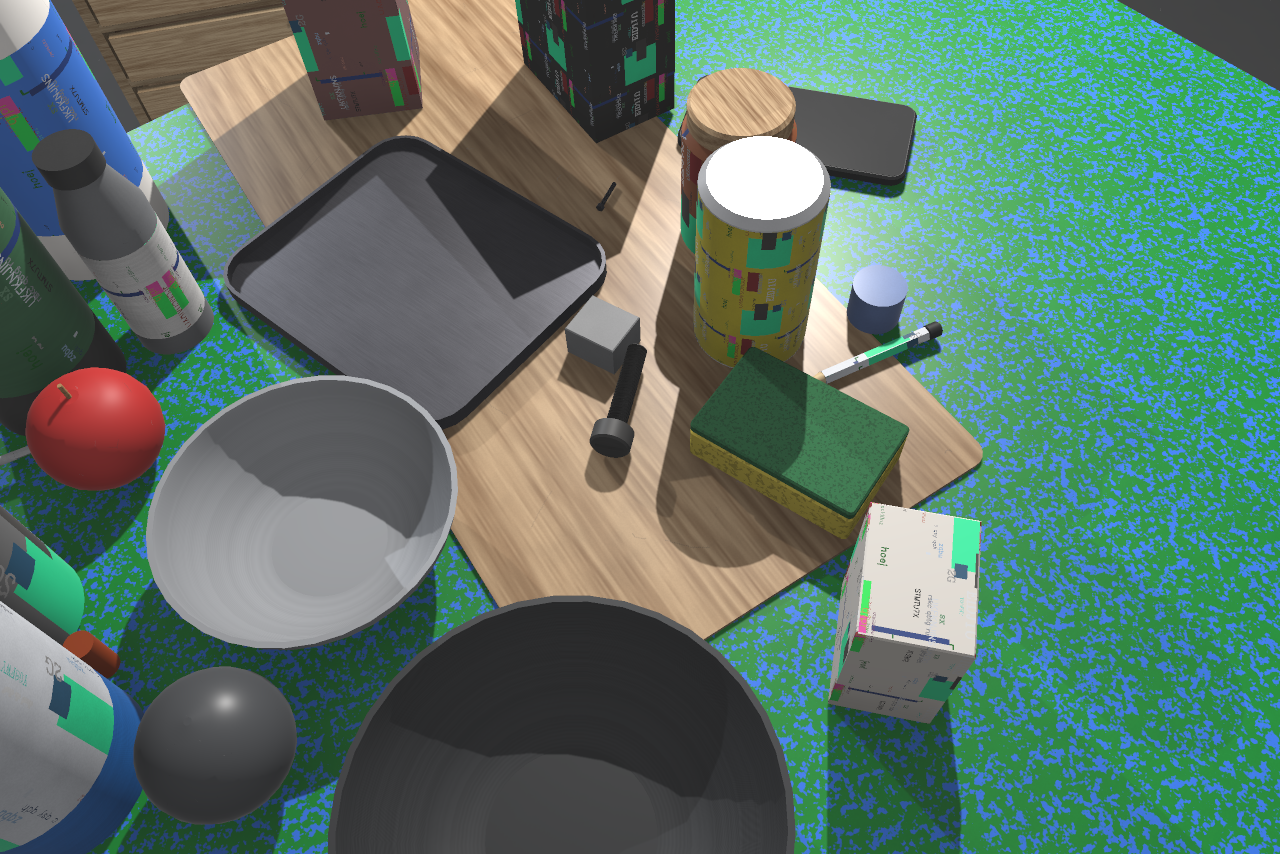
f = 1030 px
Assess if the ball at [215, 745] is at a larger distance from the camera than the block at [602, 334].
no

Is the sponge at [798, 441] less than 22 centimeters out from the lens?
no

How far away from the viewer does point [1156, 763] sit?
47.3 centimeters

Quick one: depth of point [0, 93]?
53.5 centimeters

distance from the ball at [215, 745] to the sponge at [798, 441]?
30.6 centimeters

